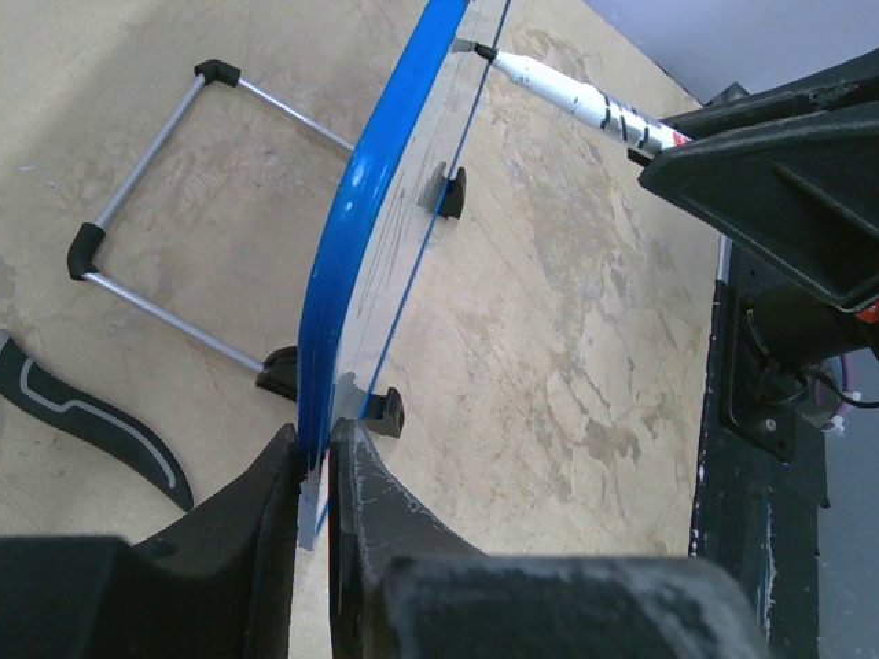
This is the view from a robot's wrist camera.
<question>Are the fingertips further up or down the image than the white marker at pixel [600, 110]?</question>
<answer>Down.</answer>
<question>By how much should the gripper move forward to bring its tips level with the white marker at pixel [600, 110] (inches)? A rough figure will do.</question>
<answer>3 inches.</answer>
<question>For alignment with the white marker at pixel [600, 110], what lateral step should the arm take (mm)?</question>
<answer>Right by 80 millimetres.</answer>
